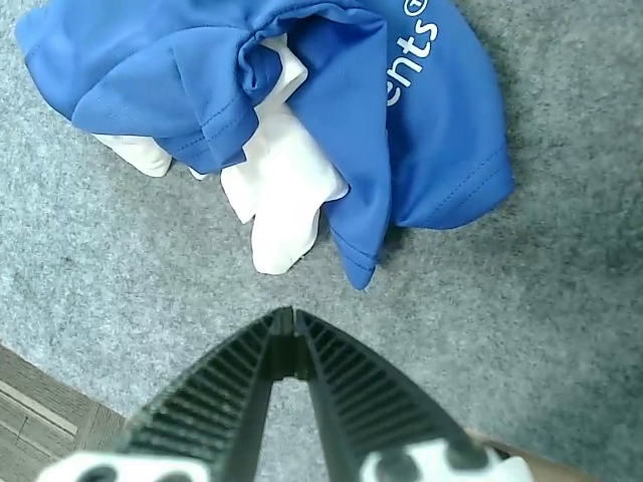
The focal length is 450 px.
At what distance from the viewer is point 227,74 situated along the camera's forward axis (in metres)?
0.18

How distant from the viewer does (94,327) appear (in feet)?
0.99

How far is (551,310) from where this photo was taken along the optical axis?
0.747ft

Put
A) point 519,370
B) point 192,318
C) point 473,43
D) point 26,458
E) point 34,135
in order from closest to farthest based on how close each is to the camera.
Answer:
1. point 473,43
2. point 519,370
3. point 192,318
4. point 34,135
5. point 26,458

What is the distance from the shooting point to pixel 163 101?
7.89 inches

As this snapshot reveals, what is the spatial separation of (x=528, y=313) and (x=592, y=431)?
0.207 feet

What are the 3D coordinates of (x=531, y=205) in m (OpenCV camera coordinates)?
(0.108, -0.019, 0.232)

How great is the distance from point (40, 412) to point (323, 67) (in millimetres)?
1289

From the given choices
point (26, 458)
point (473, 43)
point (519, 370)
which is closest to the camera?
point (473, 43)

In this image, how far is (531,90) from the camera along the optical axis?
0.765ft

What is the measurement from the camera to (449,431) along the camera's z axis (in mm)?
83

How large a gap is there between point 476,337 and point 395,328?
4.2 cm

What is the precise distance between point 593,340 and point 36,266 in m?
0.34

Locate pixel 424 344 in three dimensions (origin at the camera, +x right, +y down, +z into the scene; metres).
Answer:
(0.057, 0.055, 0.244)

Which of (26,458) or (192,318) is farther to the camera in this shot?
(26,458)

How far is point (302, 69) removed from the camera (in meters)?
0.20

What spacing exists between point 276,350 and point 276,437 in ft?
0.56

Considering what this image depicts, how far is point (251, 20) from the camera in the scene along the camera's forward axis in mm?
186

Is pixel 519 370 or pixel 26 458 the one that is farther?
pixel 26 458

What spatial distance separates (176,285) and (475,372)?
7.21 inches

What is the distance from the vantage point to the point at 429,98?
216 millimetres

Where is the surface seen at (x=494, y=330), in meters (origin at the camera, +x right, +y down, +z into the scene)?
(0.090, 0.046, 0.234)

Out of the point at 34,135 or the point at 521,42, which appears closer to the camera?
the point at 521,42
